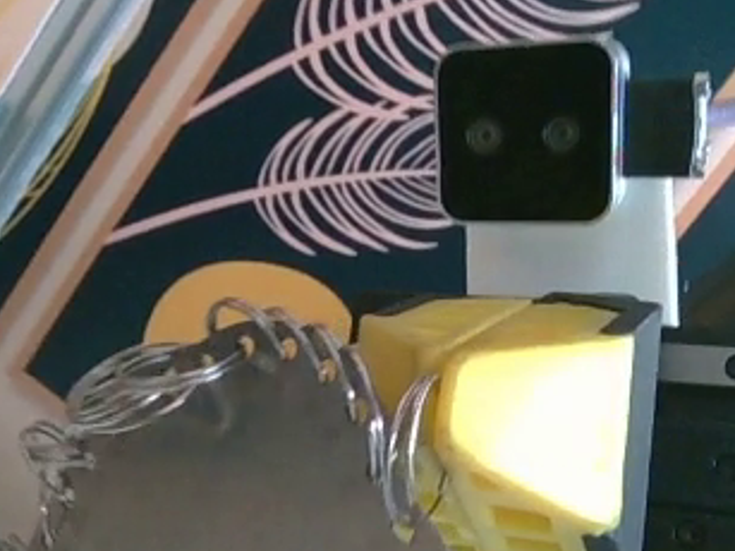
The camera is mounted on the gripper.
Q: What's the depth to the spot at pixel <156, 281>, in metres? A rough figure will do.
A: 0.75
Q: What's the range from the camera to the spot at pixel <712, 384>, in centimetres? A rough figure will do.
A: 21
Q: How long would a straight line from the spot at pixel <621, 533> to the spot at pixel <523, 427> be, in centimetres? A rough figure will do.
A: 3
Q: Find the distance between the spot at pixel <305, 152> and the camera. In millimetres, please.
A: 725
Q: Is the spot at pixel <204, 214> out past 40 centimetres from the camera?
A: Yes.
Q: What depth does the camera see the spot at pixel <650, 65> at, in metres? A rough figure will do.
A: 0.69
